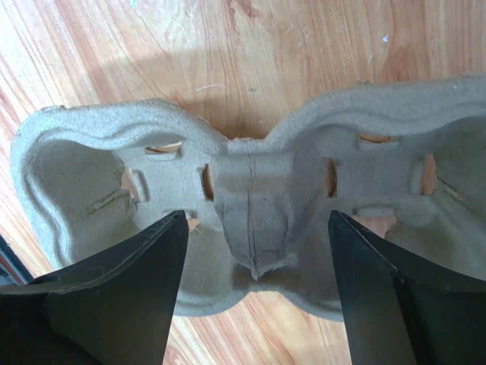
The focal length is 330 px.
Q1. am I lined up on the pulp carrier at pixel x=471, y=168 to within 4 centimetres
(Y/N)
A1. N

